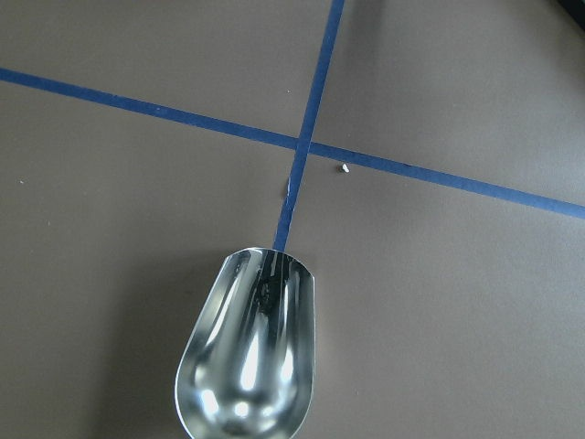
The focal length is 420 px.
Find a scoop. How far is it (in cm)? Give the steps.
Position in the image: (247, 368)
Endpoints: (188, 342), (313, 345)
Size in the image = √((313 − 188)² + (345 − 342)²) = 125 px
Physical size ≈ 9.4 cm
Depth = focal length × physical size / size in the image = 420 × 9.4 / 125 = 31.6 cm
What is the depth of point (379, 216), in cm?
34.6
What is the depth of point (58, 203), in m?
0.340
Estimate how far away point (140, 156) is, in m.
0.344
